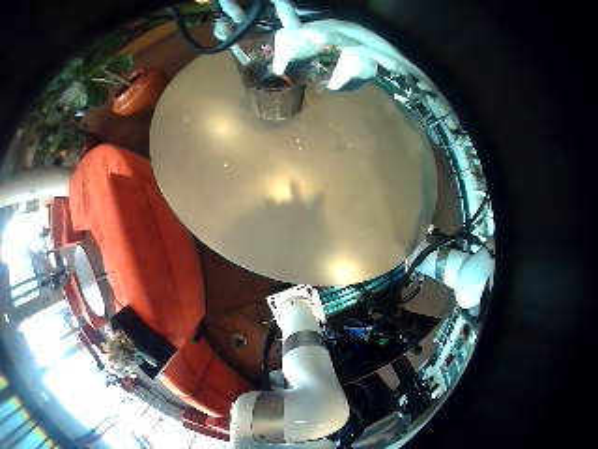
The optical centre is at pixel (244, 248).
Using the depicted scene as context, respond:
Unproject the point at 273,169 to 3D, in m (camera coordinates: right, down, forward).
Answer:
(0.059, -0.156, 0.248)

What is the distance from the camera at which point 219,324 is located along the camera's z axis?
1237mm

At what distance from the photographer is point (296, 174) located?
24.2cm

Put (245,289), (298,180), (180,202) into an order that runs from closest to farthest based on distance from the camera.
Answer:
(298,180) < (180,202) < (245,289)

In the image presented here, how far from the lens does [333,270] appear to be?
0.26m

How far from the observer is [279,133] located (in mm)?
229

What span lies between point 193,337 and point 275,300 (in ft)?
3.66

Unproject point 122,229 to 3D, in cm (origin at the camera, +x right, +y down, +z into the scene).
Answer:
(-57.1, -9.4, 52.4)

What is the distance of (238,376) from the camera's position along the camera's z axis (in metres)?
1.31

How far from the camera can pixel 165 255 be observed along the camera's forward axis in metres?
0.73

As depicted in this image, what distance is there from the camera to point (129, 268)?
0.56 metres

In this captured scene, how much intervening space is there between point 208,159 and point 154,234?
0.58 m

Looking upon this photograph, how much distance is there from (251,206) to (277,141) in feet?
0.48

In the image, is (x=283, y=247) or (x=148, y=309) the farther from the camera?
(x=148, y=309)

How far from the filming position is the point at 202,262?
112.9 cm

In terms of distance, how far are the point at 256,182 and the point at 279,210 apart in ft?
0.23

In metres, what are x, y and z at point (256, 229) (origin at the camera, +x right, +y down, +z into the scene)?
(0.027, -0.040, 0.279)

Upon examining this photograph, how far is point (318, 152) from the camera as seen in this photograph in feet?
0.73

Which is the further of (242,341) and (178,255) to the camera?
(242,341)

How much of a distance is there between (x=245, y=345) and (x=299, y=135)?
158.0 cm

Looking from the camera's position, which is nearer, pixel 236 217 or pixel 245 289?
pixel 236 217

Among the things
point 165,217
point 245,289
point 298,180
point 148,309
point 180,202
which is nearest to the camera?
point 298,180

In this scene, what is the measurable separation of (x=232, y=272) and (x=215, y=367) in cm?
112.7
